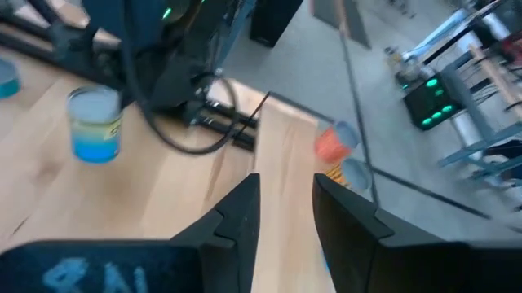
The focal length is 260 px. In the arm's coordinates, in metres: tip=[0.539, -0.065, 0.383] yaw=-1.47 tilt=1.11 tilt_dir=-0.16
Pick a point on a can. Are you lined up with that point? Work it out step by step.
Can: pixel (93, 101)
Where the gripper would land if it went straight down: below the image
Error right in the image ~ -0.146 m
Error up in the image ~ 0.209 m
Image right, in the arm's axes = (cos(yaw), sin(yaw)) = (cos(-1.47), sin(-1.47)) = (0.101, -0.995)
Image up, in the arm's axes = (-sin(yaw), cos(yaw)) = (0.995, 0.101)
Move = error right * image right + error up * image up = -0.146 * (0.101, -0.995) + 0.209 * (0.995, 0.101) = (0.193, 0.166) m
Goal = tip + move = (0.539, -0.065) + (0.193, 0.166) = (0.732, 0.101) m
Length of the move = sqrt(0.193**2 + 0.166**2) = 0.255 m
Lined up (within 0.02 m)? 0.255 >= 0.02, so no
